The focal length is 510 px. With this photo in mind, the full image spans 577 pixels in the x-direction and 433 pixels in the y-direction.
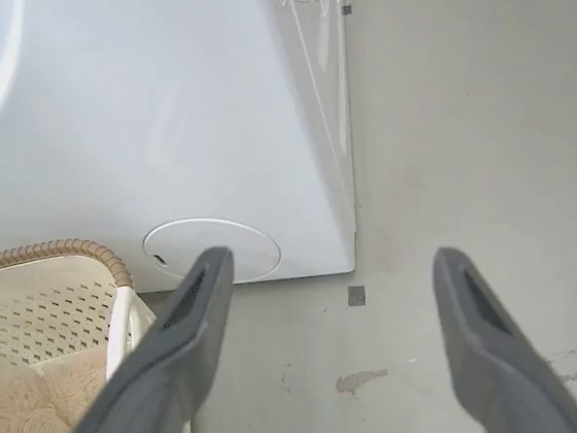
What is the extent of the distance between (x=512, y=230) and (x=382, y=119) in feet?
0.68

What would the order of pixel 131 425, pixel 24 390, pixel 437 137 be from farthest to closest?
pixel 437 137
pixel 24 390
pixel 131 425

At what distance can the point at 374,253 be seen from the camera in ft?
1.63

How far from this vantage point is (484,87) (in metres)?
0.58

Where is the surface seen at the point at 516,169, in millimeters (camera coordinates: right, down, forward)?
(234, -49, 506)

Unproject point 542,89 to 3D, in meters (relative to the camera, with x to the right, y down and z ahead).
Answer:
(0.285, -0.144, 0.553)

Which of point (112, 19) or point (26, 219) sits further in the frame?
point (26, 219)

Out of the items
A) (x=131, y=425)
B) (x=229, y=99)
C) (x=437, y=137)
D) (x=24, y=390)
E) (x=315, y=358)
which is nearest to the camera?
(x=131, y=425)

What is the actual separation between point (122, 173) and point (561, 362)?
0.37m

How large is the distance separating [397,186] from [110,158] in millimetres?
308

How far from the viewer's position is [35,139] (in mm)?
315

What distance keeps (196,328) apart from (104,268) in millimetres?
340

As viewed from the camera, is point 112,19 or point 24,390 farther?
point 24,390

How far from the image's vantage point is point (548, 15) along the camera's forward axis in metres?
0.61

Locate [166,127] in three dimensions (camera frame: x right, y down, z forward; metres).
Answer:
(-0.072, -0.053, 0.304)

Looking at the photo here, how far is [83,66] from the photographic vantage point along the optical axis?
268 millimetres

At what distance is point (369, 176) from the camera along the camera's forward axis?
1.806 ft

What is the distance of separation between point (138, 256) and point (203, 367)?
0.36 meters

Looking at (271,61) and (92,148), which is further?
(92,148)

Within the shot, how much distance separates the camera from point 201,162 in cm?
32.9

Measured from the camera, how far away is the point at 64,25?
248 mm

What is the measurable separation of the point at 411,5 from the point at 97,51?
21.75 inches

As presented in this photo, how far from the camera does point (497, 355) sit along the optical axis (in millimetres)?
79
